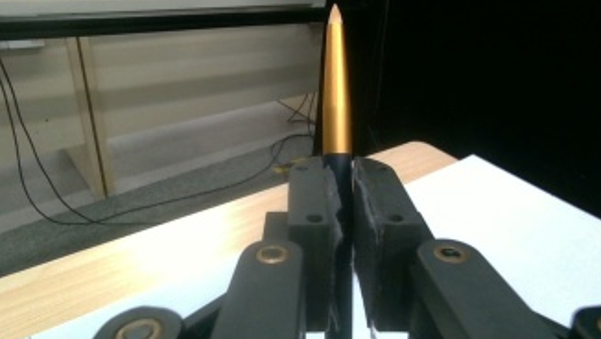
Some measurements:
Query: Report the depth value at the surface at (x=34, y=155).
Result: 49 in
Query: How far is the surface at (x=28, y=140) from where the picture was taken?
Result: 47 in
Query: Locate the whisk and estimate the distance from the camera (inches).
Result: I can't spot any whisk.
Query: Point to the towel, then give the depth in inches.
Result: I can't find the towel in this picture.
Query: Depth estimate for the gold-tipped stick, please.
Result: 4 in
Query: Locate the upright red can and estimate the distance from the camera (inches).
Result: I don't see an upright red can.
